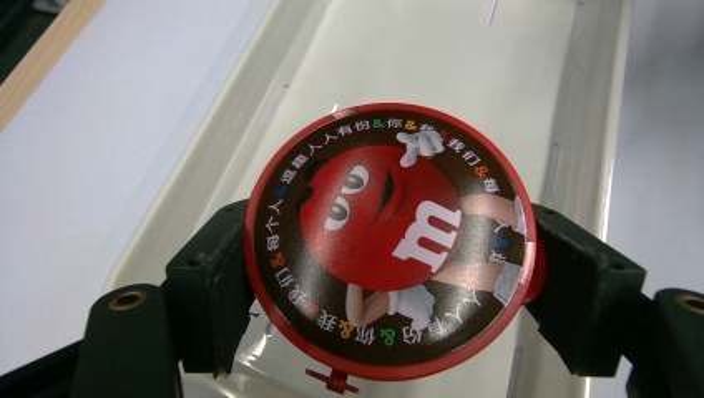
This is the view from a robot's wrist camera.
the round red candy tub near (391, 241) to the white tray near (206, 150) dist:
17 cm
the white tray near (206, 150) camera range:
21 cm
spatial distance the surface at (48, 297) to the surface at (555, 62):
36 cm
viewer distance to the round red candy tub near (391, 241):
8 cm
